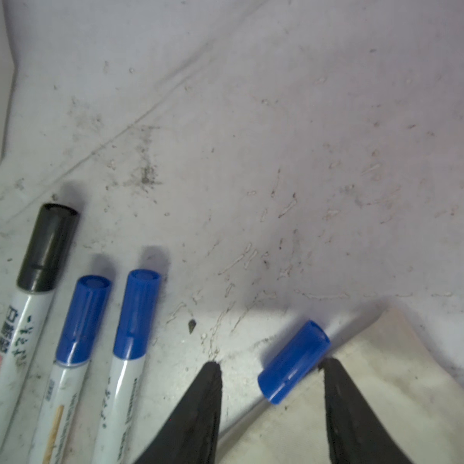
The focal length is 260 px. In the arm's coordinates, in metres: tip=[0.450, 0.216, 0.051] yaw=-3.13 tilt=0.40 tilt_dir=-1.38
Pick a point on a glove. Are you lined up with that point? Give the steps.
Glove: at (385, 401)
Spot straight below the gripper: (271, 337)
Error right in the image ≈ 0.052 m
Error up in the image ≈ -0.027 m
Image right, in the arm's axes = (cos(yaw), sin(yaw)) = (cos(-3.13), sin(-3.13)) = (-1.000, -0.012)
Image up, in the arm's axes = (-sin(yaw), cos(yaw)) = (0.012, -1.000)
Move = error right × image right + error up × image up = 0.052 × (-1.000, -0.012) + (-0.027) × (0.012, -1.000) = (-0.052, 0.026) m
New position = tip + move = (0.450, 0.216) + (-0.052, 0.026) = (0.398, 0.242) m
Length of the move = √((-0.052)² + 0.026²) = 0.058 m
Lined up (within 0.02 m)? 0.058 ≥ 0.02, so no
